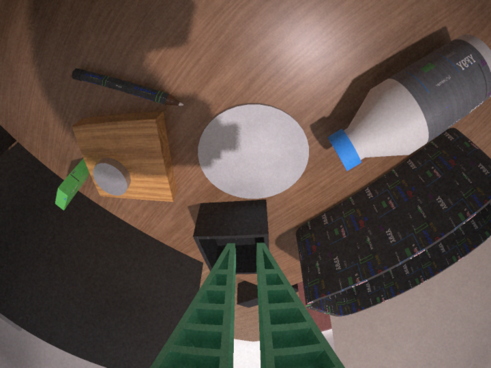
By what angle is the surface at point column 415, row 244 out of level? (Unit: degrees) 90
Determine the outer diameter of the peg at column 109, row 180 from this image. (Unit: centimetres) 4.0
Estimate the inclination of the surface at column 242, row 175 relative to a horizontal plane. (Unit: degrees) 0
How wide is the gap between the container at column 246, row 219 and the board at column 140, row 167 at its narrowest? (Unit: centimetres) 2.9
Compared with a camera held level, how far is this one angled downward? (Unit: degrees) 50
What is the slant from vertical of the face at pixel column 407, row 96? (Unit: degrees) 35
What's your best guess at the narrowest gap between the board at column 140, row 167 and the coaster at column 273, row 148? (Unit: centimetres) 2.8
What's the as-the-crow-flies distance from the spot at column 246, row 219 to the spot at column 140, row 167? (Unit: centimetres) 11.2
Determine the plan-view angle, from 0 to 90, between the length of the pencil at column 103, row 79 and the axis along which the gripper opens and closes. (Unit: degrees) 24
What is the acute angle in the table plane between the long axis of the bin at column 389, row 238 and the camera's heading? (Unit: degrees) 45
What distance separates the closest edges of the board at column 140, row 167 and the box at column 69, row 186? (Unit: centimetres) 0.7
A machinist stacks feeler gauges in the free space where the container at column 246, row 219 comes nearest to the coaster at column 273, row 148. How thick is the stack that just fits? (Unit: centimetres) 0.5
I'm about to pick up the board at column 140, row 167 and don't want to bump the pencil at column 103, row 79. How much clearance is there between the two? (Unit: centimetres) 0.8
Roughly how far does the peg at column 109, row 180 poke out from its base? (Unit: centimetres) 0.9
